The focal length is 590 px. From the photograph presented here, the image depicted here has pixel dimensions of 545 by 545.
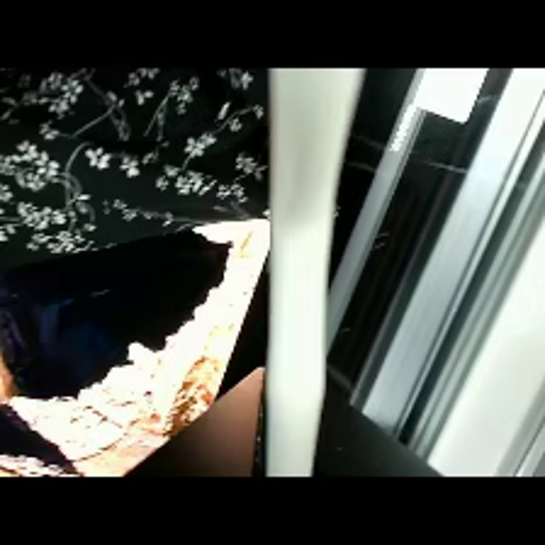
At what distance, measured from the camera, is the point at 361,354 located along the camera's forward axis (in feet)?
1.063

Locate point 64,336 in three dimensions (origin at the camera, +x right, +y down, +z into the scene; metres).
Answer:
(-0.098, 0.027, 0.295)

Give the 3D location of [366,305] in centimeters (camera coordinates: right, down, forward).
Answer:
(5.9, 1.1, 31.7)

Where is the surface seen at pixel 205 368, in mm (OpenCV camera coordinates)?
(-28, 45, 310)

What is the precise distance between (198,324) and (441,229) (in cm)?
13.6

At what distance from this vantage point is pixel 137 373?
1.005 feet

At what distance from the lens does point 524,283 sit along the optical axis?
0.297m

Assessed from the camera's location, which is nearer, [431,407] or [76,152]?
[76,152]

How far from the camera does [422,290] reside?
0.312m

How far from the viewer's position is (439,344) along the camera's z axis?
12.51 inches

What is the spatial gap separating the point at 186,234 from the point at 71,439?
0.129 metres

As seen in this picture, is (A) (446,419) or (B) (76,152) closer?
(B) (76,152)

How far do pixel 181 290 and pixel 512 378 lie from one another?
181mm

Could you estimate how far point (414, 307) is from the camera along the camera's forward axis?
314 mm

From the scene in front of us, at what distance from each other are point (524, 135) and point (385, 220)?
3.04 inches

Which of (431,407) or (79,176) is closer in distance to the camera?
(79,176)

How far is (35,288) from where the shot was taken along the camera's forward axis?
11.26 inches

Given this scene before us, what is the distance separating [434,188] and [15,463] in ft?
0.870

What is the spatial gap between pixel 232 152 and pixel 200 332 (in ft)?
0.322

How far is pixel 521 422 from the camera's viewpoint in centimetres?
31.5

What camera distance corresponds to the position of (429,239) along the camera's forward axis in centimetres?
30.5
